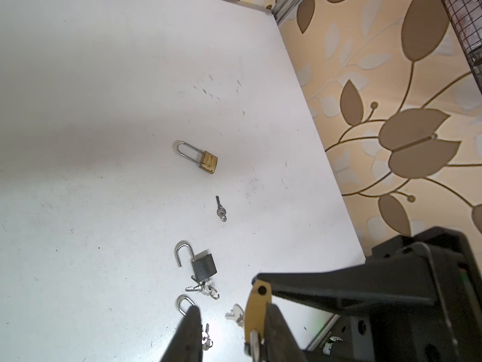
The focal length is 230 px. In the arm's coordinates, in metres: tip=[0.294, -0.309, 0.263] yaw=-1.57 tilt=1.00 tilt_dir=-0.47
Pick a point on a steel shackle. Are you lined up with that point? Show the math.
Steel shackle: pixel (257, 356)
Spot straight below the gripper: (116, 297)
Gap right in the image ≈ 0.014 m
Gap up in the image ≈ -0.015 m
Image right, in the arm's axes = (cos(yaw), sin(yaw)) = (cos(-1.57), sin(-1.57)) = (0.001, -1.000)
Image up, in the arm's axes = (-sin(yaw), cos(yaw)) = (1.000, 0.001)
Move = gap right · image right + gap up · image up = 0.014 · (0.001, -1.000) + (-0.015) · (1.000, 0.001) = (-0.015, -0.014) m
Goal = tip + move = (0.294, -0.309) + (-0.015, -0.014) = (0.279, -0.323) m
Distance to move = √((-0.015)² + (-0.014)²) = 0.021 m
Lined up (within 0.02 m)? 0.021 ≥ 0.02, so no
